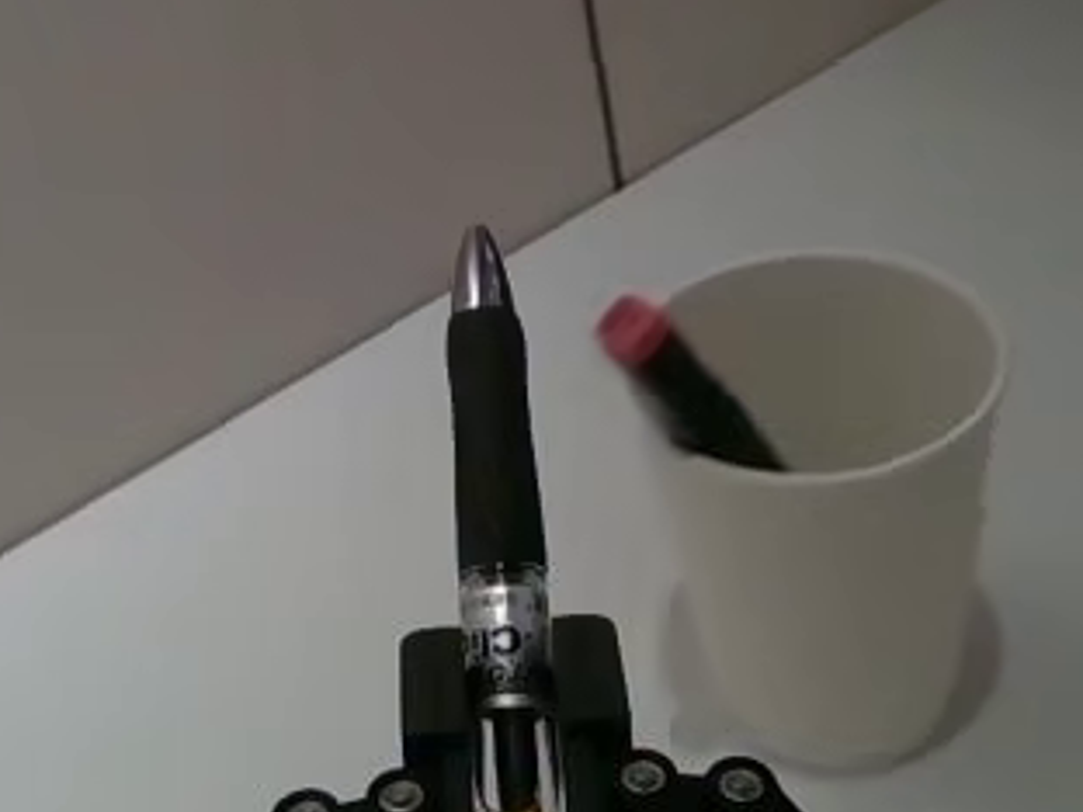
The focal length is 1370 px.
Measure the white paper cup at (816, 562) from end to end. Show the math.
True size: about 12.5 cm
Endpoints: (802, 756), (840, 255)
Size in pixels = sqrt((840 - 802)^2 + (756 - 255)^2) = 502 px
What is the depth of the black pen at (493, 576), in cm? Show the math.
True size: about 1.1 cm
Endpoints: (460, 579), (543, 572)
Size in pixels = sqrt((543 - 460)^2 + (579 - 572)^2) = 83 px
Distance from the camera = focal length * true size / size in pixels = 1370 * 1.1 / 83 = 18.2 cm
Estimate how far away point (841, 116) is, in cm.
63.1
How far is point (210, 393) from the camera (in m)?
0.52
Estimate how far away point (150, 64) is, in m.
0.47
